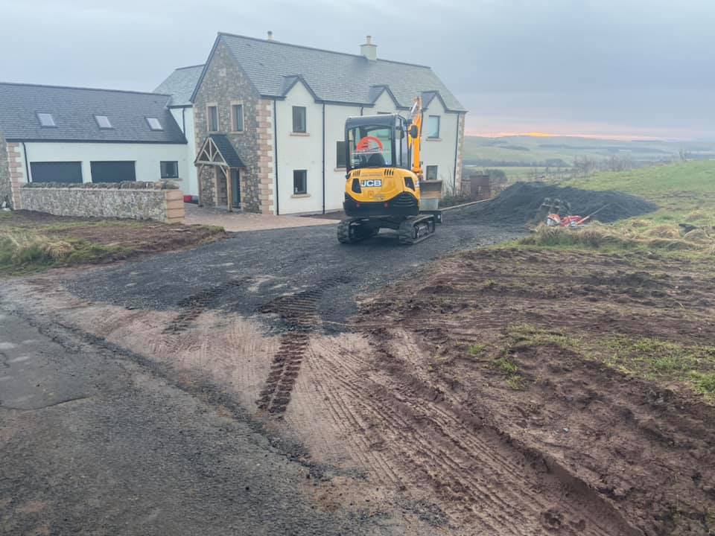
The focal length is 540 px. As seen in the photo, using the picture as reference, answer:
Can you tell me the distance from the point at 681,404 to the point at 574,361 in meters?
1.37

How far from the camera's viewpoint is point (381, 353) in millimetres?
7469

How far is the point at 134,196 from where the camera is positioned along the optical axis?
66.8 ft

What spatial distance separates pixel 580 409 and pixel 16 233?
56.4 feet

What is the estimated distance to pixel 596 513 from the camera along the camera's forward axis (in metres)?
4.29

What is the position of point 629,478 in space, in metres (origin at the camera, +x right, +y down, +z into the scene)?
(2.29, 1.77, 4.56)

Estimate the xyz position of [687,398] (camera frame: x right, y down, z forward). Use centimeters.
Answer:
(327, 129, 536)

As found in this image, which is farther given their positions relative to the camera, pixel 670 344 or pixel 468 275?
pixel 468 275

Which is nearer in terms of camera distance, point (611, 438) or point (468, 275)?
point (611, 438)

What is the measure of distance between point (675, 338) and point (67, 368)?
811 cm

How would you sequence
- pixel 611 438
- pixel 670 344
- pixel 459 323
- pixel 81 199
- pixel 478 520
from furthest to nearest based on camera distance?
pixel 81 199
pixel 459 323
pixel 670 344
pixel 611 438
pixel 478 520

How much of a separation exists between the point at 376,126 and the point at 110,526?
12.2 metres

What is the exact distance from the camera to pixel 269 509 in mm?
4418

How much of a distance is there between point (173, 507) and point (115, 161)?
28.0 meters

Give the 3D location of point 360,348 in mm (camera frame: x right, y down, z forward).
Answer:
(37, 1151, 7715)

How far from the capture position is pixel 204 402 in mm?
6316

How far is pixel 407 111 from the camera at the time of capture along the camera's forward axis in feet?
102

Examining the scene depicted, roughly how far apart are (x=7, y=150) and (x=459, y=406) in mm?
26368

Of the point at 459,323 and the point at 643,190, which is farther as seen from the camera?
the point at 643,190

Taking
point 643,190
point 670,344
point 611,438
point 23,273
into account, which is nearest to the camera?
point 611,438

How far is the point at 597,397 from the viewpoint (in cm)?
573

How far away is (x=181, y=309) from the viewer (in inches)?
386

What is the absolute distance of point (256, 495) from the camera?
15.1 feet
